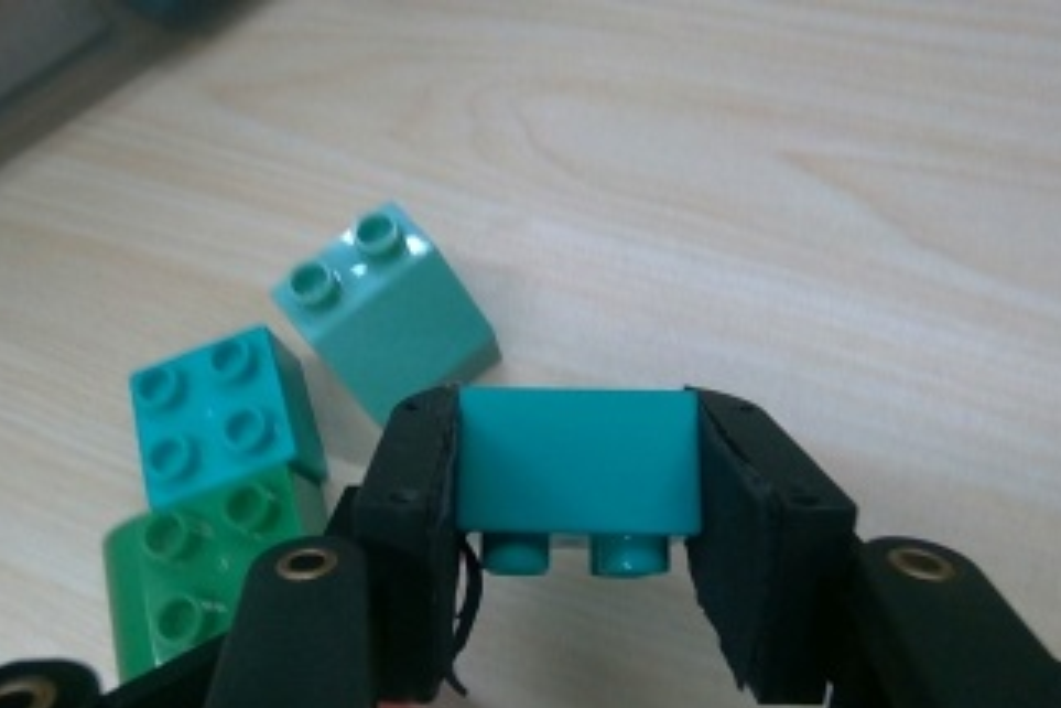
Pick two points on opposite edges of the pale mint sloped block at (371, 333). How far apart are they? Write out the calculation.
Physical size ≈ 3.1 cm
Edges: (328, 367), (451, 272)
Size in the image = sqrt((451 - 328)^2 + (367 - 272)^2) = 155 px
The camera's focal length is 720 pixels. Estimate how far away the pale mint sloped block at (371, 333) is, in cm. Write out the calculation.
Distance from the camera = focal length * physical size / size in the image = 720 * 3.1 / 155 = 14.4 cm
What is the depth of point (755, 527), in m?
0.07
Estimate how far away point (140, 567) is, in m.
0.14
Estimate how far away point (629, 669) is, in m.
0.14
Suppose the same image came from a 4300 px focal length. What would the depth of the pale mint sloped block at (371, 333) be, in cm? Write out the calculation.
Distance from the camera = focal length * physical size / size in the image = 4300 * 3.1 / 155 = 86.0 cm
